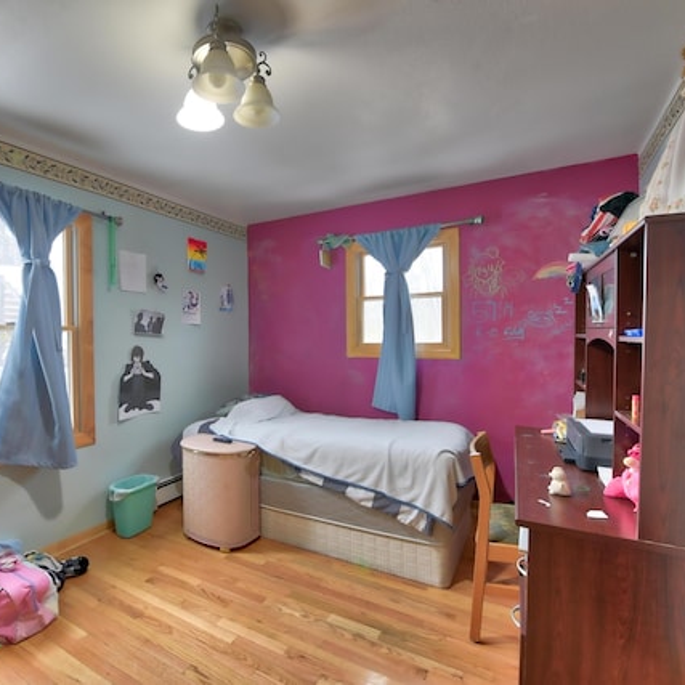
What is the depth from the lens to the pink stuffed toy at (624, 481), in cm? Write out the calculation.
Edges: (637, 443), (635, 509)
Real size parallel to the image plane: about 20.9 cm
Size in the image = sqrt((637 - 635)^2 + (509 - 443)^2) = 66 px
Focal length: about 420 px
Distance = focal length * real size / size in the image = 420 * 20.9 / 66 = 133.0 cm
